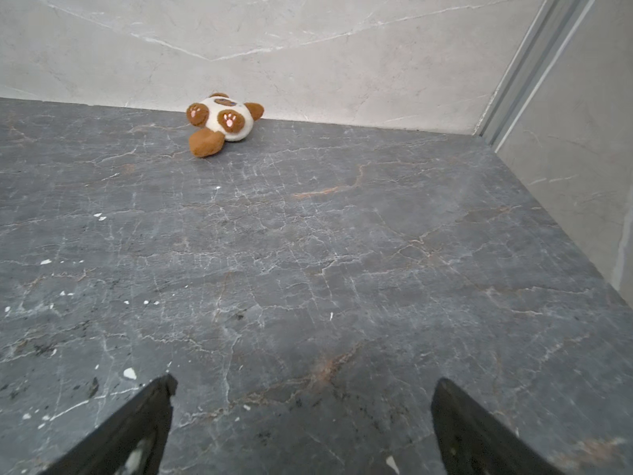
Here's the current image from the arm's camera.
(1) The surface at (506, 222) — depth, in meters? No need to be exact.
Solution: 0.29 m
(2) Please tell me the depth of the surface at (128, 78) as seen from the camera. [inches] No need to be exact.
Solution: 15 in
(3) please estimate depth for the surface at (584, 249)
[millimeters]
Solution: 319 mm
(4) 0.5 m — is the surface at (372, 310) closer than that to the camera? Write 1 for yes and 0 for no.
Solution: 1
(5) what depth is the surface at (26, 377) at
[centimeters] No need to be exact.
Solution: 15 cm
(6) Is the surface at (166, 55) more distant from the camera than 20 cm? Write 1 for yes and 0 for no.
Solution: 1
